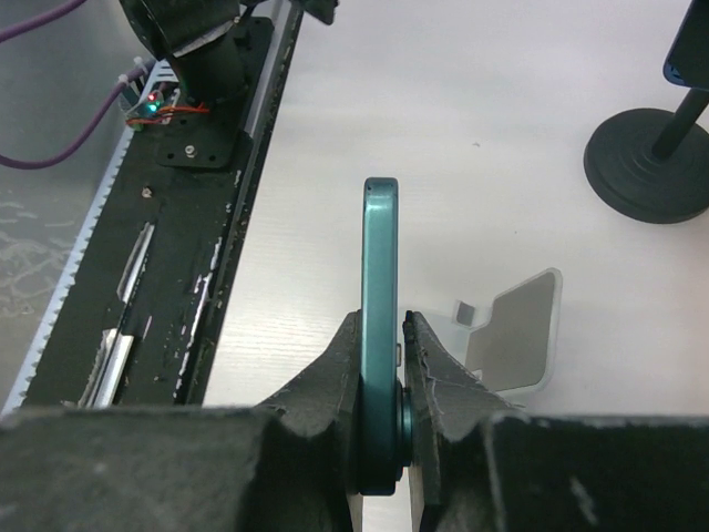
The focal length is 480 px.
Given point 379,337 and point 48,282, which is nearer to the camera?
point 379,337

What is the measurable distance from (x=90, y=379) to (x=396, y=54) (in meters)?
0.40

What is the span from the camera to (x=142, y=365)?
14.73 inches

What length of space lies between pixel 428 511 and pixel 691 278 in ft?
1.24

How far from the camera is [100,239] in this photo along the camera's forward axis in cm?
42.4

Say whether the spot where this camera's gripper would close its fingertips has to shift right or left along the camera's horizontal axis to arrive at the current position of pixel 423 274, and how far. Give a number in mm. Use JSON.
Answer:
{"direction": "right", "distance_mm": 45}

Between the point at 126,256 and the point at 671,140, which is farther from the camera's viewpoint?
the point at 126,256

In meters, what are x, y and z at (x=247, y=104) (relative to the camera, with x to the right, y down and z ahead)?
(-0.101, -0.154, 0.468)

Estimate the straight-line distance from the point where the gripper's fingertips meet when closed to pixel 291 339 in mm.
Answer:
230

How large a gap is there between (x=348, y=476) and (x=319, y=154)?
39.2 cm

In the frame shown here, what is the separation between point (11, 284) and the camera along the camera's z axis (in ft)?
1.37

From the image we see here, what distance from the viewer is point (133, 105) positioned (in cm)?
49.0

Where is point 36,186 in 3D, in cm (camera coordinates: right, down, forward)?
(-29.1, -7.3, 46.1)

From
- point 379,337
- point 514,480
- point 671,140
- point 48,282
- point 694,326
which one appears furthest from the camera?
point 48,282

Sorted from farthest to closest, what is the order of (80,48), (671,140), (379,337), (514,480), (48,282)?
(80,48) > (48,282) > (671,140) > (379,337) > (514,480)

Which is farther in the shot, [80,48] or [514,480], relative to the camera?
[80,48]

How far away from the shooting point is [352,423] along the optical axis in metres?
0.08

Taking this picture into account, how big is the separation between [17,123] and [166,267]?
0.808 feet

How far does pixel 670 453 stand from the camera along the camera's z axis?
1.23 inches

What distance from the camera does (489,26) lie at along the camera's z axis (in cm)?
48.9

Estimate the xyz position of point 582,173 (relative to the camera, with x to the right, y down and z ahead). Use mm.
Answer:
(197, -80, 399)

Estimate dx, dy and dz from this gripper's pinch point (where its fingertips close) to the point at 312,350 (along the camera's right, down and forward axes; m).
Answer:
(-0.041, 0.046, 0.214)

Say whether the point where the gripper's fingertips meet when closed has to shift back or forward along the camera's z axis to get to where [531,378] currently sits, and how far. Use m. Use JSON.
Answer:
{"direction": "forward", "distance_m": 0.075}

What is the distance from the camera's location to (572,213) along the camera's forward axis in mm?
384

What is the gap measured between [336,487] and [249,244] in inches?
14.19

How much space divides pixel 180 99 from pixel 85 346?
0.807 ft

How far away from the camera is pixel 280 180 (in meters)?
0.44
